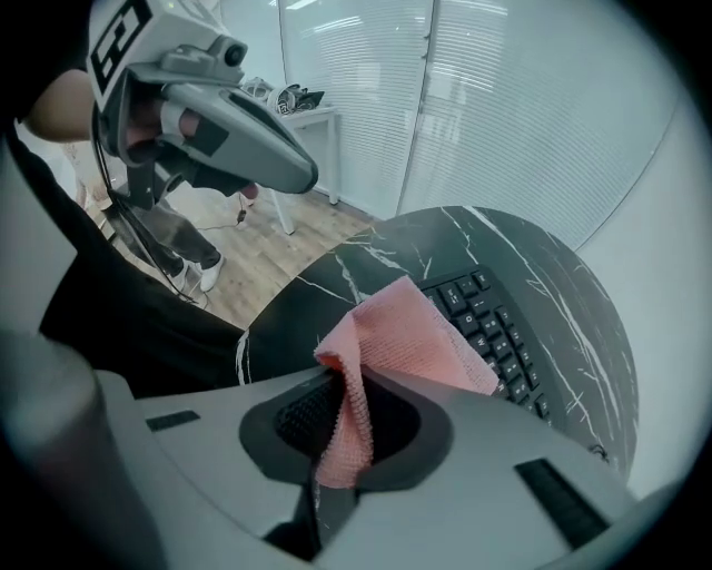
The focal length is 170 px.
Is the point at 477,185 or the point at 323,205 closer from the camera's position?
the point at 477,185

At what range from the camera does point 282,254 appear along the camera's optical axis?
1.123 meters

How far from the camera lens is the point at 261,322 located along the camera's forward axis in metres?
0.136

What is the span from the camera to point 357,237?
7.45 inches

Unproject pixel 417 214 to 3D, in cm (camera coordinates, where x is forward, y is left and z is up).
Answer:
(21.6, -8.6, 9.6)

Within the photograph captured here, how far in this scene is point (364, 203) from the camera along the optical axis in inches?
51.64

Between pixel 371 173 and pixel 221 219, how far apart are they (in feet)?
4.840

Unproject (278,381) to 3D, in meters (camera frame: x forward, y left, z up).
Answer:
(0.074, 0.039, -0.050)

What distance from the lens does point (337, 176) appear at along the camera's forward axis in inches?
48.95

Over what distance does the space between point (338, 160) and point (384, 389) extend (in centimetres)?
147.2

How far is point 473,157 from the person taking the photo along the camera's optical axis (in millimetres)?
624

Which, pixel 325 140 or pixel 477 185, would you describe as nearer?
pixel 477 185

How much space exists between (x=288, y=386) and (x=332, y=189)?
1.521m

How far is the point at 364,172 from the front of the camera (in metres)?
1.091

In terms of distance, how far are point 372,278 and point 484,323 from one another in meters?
0.105

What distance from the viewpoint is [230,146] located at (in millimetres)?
61

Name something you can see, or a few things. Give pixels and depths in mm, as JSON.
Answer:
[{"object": "pink cloth", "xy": [405, 335], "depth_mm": 117}]
